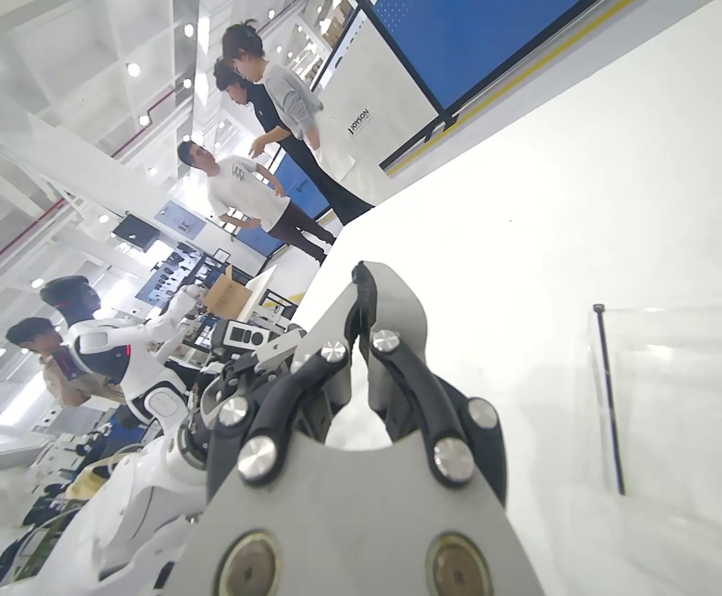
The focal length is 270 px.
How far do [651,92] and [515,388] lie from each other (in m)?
0.315

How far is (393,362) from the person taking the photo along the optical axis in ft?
0.265

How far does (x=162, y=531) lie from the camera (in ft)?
0.826

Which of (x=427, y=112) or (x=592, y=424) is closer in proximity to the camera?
(x=592, y=424)

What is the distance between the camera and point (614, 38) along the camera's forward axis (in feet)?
4.161

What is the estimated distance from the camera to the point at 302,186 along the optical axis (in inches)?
136.81

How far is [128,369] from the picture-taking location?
4.117 ft

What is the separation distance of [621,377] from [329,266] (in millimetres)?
605

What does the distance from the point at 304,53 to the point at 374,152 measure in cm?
270.1

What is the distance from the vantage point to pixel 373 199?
5.810 feet

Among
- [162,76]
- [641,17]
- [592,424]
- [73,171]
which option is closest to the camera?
[592,424]

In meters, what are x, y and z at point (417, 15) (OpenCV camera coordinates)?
(0.345, -1.834, 1.739)

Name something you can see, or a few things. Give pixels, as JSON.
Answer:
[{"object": "zip tie", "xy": [610, 399]}]

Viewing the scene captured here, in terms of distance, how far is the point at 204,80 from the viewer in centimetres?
414.7

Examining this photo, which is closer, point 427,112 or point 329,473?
point 329,473

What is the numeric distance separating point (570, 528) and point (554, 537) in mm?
10

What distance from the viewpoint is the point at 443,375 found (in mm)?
250

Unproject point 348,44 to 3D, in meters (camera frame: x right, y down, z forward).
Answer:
(-0.139, -1.891, 2.013)
